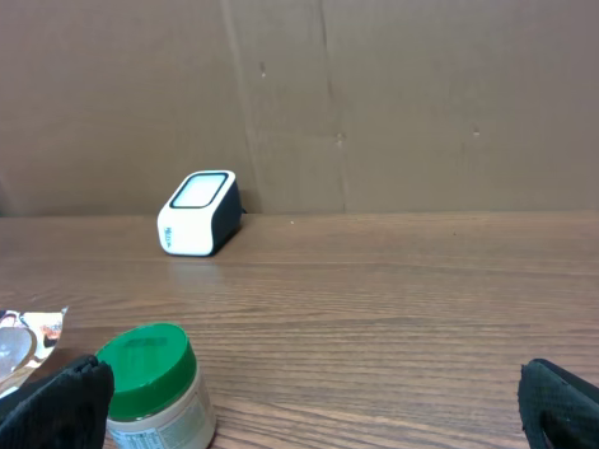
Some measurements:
1. how far to strafe and how far to raise or lower to aim at the jar at (162, 421)
Options: 10.3cm right, 14.9cm up | 10.3cm right, 14.9cm down | 10.3cm left, 14.9cm down | 10.3cm left, 14.9cm up
10.3cm left, 14.9cm down
2. With 30cm more along my pointing direction, would I still be short of the jar at (162, 421)?
Options: No | Yes
No
